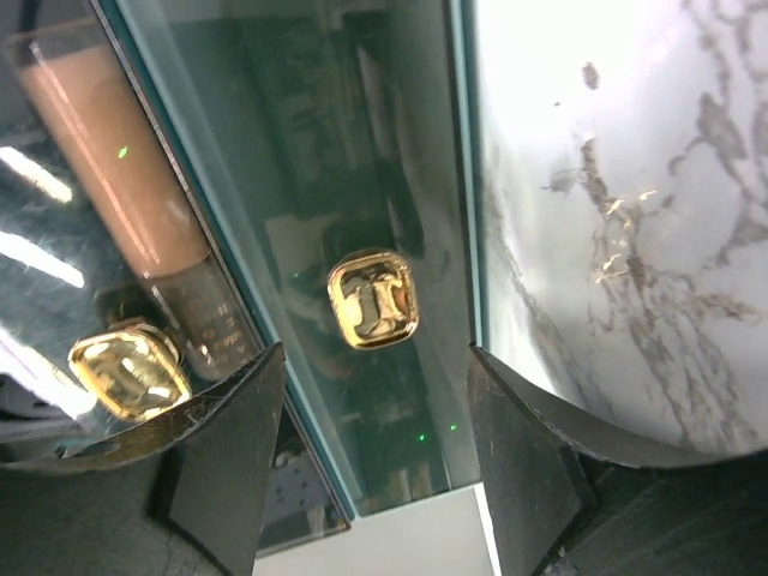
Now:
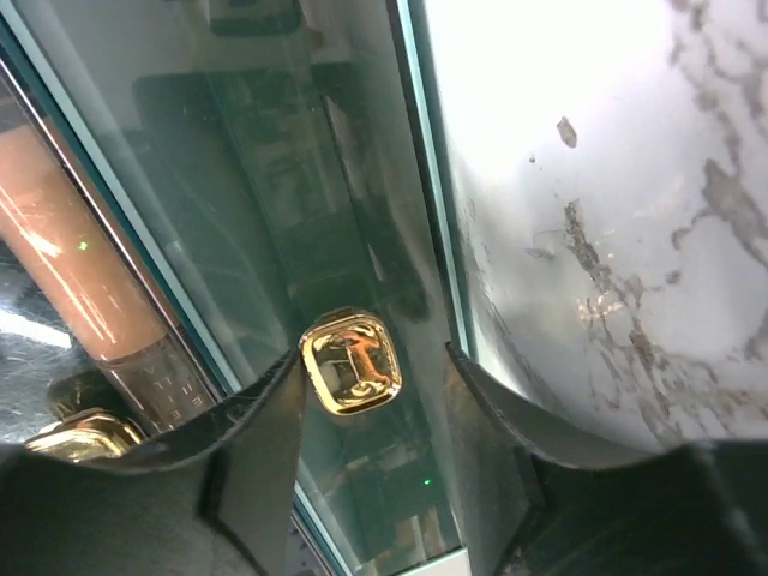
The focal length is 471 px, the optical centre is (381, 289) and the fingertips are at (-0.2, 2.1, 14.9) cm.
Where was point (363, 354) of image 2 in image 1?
[386, 292]
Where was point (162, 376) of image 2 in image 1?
[200, 295]
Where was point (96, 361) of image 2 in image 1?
[138, 278]
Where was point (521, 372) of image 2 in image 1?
[527, 310]
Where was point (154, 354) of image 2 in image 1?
[194, 274]
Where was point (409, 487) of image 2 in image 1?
[403, 440]
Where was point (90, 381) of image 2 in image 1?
[134, 293]
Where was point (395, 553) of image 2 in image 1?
[386, 498]
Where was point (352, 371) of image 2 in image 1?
[374, 307]
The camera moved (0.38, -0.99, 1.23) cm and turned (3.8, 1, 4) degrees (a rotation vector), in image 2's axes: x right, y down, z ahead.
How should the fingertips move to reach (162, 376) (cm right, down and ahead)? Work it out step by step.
Same point in image 1: (200, 295)
Lens distortion: small
Corrected for the turn = (200, 295) rotated by (-3.8, -1, -4) degrees = (192, 340)
Parallax in y = 340 - 376 = -36 px
Pixels from centre = 340 - 289 = 51 px
Depth = (focal length × move down - pixels from centre × move ahead) / parallax = (471 × (-0.99) - 51 × 1.23) / (-36) = (-466.29 - 62.73) / (-36) = -529.02 / (-36) = 14.7 cm
Right of the camera = (x - centre x) × depth / focal length = (162 - 381) × 14.7 / 471 = -6.8 cm
Down from the camera = (y - centre y) × depth / focal length = (376 - 289) × 14.7 / 471 = 2.7 cm
From the fingertips = (right, down, depth) - fingertips = (-6.8, 2.7, 14.7) - (-0.2, 2.1, 14.9) = (-6.6, 0.6, -0.2) cm
Between the fingers? no
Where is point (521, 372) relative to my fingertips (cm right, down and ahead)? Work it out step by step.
Same point in image 1: (527, 310)
Lens distortion: small
Corrected for the turn = (527, 310) rotated by (-3.8, -1, -4) degrees = (521, 331)
Parallax in y = 331 - 372 = -41 px
Pixels from centre = 331 - 289 = 42 px
Depth = (focal length × move down - pixels from centre × move ahead) / parallax = (471 × (-0.99) - 42 × 1.23) / (-41) = (-466.29 - 51.66) / (-41) = -517.95 / (-41) = 12.6 cm
Right of the camera = (x - centre x) × depth / focal length = (521 - 381) × 12.6 / 471 = 3.7 cm
Down from the camera = (y - centre y) × depth / focal length = (372 - 289) × 12.6 / 471 = 2.2 cm
From the fingertips = (right, down, depth) - fingertips = (3.7, 2.2, 12.6) - (-0.2, 2.1, 14.9) = (3.9, 0.1, -2.3) cm
Between the fingers? maybe
